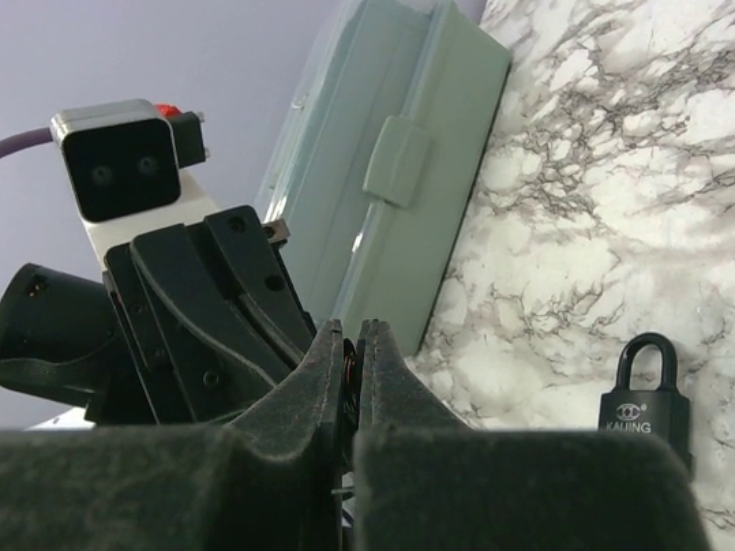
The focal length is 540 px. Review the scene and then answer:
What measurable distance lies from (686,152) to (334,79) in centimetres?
35.2

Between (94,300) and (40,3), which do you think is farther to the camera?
(40,3)

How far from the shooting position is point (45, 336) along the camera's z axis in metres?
0.26

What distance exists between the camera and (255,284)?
0.20 m

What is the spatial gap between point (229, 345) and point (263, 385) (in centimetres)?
1.9

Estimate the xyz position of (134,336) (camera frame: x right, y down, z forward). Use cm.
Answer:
(-9.1, 2.4, 21.2)

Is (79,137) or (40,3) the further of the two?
(40,3)

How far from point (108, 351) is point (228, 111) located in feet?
1.77

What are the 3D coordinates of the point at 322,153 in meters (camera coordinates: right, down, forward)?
(-0.048, -0.130, 0.569)

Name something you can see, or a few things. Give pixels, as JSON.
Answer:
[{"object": "key", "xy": [351, 379]}]

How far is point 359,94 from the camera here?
0.58 metres

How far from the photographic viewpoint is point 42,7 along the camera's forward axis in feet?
2.14

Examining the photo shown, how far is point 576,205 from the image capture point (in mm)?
456

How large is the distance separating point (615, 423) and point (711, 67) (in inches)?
10.34

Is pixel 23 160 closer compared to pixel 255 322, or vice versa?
pixel 255 322

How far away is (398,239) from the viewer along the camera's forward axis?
0.59 meters

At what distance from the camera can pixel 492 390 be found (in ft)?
1.57

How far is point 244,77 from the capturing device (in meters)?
0.74
